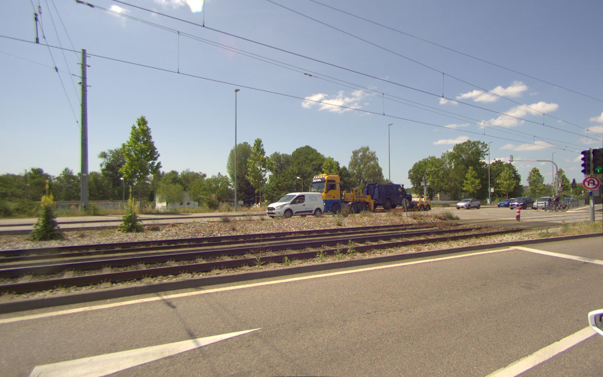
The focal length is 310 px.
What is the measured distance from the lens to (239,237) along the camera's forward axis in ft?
38.6

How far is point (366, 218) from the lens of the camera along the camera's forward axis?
18.4 meters

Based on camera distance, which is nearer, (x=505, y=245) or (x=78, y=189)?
(x=505, y=245)

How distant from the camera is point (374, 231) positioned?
1273 centimetres

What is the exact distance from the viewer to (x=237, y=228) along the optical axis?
1378 cm

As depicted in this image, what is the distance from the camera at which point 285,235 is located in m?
11.2

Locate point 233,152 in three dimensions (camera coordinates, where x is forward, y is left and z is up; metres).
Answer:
(32.11, 7.28, 3.84)

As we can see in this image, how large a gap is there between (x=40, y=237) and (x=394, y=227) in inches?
534

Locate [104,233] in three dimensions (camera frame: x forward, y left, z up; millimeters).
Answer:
(11471, 7403, -1538)

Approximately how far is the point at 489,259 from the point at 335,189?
23931 mm

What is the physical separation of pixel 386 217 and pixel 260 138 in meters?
21.3

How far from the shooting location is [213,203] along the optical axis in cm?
3143

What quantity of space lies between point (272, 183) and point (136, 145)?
43953 mm

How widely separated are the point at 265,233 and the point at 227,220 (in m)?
2.94

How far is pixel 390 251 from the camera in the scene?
28.7ft

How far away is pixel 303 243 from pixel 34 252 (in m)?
7.60

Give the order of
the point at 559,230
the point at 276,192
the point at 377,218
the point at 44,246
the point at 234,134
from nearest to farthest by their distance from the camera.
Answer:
the point at 44,246
the point at 559,230
the point at 377,218
the point at 234,134
the point at 276,192

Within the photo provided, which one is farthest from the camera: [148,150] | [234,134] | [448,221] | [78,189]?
[234,134]

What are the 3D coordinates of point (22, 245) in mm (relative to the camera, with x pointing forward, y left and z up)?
(9417, 8560, -1594)

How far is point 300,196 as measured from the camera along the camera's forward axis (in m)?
21.6

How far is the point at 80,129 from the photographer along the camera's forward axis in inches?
932

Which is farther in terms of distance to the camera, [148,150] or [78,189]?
[148,150]

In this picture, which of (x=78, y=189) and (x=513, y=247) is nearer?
(x=513, y=247)
